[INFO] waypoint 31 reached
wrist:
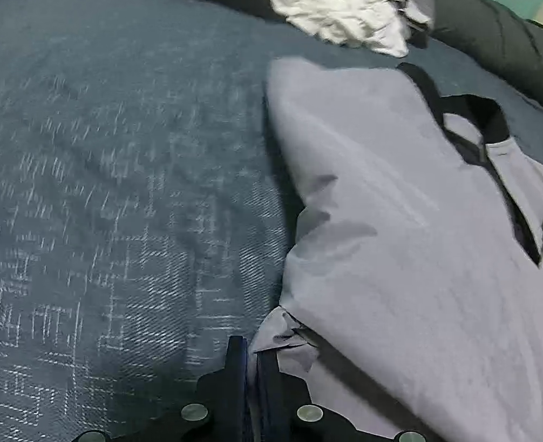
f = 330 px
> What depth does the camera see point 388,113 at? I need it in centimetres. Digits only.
24.7
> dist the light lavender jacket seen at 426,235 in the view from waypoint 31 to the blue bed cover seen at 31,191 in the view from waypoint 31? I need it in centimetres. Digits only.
21.4
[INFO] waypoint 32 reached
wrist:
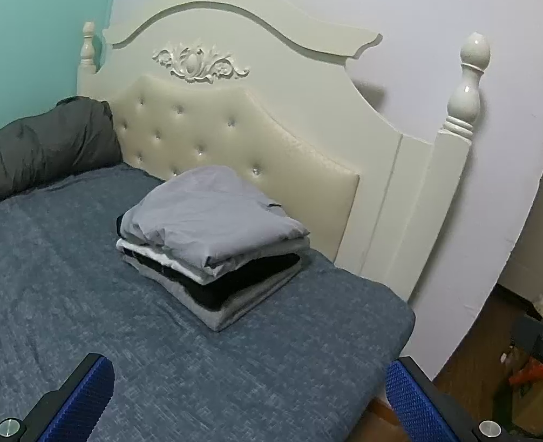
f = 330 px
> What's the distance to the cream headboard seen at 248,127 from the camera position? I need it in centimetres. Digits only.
80.4
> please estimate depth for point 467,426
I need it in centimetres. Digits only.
6.7
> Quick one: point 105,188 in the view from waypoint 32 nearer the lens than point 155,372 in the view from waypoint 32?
no
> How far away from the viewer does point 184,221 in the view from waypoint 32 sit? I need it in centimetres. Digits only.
54.9
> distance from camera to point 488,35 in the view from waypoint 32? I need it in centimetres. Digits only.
51.7
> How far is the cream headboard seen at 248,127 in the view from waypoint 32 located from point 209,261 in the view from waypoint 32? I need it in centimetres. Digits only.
44.8
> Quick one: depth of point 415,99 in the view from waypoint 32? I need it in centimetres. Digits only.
66.7
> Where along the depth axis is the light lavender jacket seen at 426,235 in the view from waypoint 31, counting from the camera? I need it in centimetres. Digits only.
17.2
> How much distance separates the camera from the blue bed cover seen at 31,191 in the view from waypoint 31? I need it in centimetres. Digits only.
14.2
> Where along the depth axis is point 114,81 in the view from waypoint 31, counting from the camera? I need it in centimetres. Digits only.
21.4
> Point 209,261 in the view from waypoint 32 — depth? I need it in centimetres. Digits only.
46.2
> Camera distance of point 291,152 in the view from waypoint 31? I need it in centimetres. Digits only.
18.8
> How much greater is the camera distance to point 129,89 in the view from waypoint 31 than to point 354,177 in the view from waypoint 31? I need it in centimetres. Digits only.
3.4
